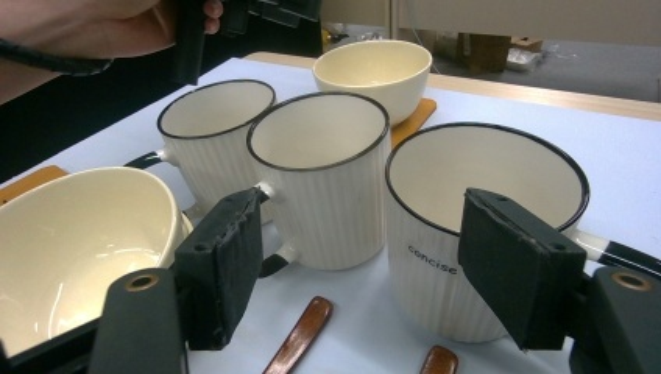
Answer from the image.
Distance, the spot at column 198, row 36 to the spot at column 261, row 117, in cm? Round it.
About 14 cm.
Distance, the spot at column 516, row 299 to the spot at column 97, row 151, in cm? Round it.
About 48 cm.
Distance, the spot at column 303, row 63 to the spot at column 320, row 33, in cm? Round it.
About 103 cm.
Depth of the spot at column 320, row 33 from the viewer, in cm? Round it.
About 152 cm.
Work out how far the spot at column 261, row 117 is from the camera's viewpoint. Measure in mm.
About 222 mm.
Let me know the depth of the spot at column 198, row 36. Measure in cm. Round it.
About 30 cm.
